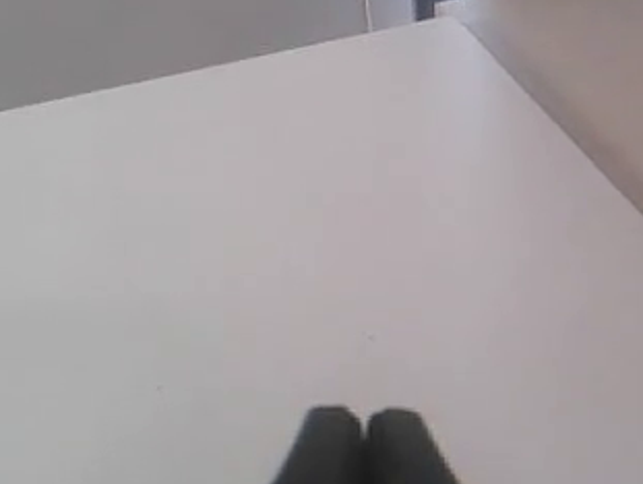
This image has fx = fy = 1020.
Input: Is the distance from the camera to the surface at (497, 176) smaller than the distance from the camera to the surface at (56, 458)? Answer in JSON.
Output: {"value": false}
Input: Is the distance from the camera to the surface at (360, 474) smaller than the distance from the camera to the surface at (290, 143)? Answer in JSON.
Output: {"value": true}
Input: Is the distance from the camera to the surface at (118, 404) smaller than the distance from the camera to the surface at (60, 214)? Answer in JSON.
Output: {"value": true}
Input: what is distance between the surface at (497, 176) and the surface at (596, 226)
Answer in inches. Answer in JSON.
Output: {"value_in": 2.9}
Input: Checking: how far is the surface at (596, 226) from my camera right now, in inches? Answer in JSON.
Output: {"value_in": 21.6}
Input: Estimate how far the surface at (118, 404) lies from the surface at (360, 474) in the physical scene. Answer in inches. Answer in JSON.
Output: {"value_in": 15.8}
